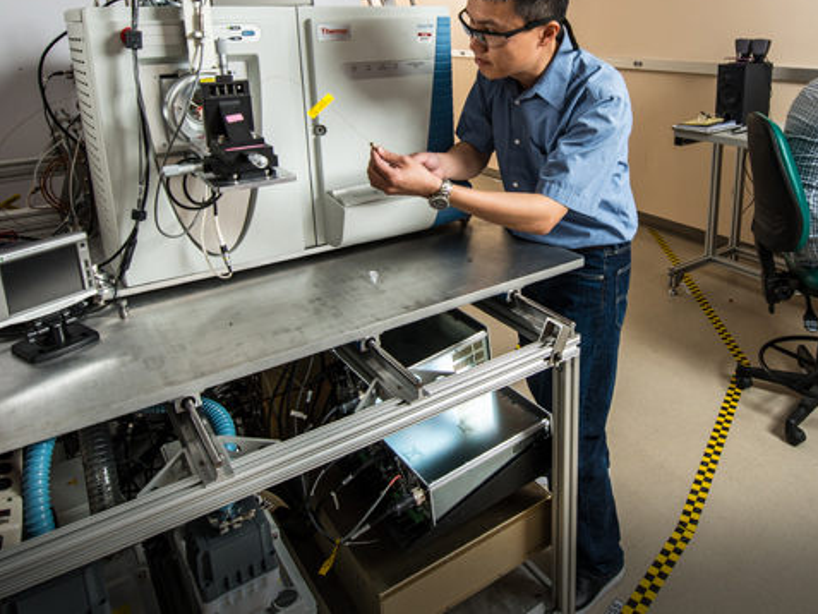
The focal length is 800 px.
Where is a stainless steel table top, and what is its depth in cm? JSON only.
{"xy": [174, 343], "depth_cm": 123.8}
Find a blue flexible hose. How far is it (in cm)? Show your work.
Position in the image: (38, 489)
Edge pixels: (36, 535), (42, 441)
Span in pixels = sqrt((42 - 36)^2 + (535 - 441)^2) = 94 px
True span: about 13.2 cm
Depth = focal length * true span / span in pixels = 800 * 13.2 / 94 = 112.3 cm
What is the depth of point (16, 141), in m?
2.24
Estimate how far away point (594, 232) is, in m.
1.50
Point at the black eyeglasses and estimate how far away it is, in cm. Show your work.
Position in the image: (498, 36)
Edge pixels: (465, 31), (561, 21)
Span in pixels = sqrt((561 - 465)^2 + (31 - 21)^2) = 97 px
True span: about 16.4 cm
Depth = focal length * true span / span in pixels = 800 * 16.4 / 97 = 135.3 cm
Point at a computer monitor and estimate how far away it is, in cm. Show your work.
Position in the image: (40, 294)
Edge pixels: (30, 242), (55, 357)
Span in pixels = sqrt((55 - 30)^2 + (357 - 242)^2) = 118 px
True span: about 17.5 cm
Depth = focal length * true span / span in pixels = 800 * 17.5 / 118 = 118.6 cm
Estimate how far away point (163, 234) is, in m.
1.33
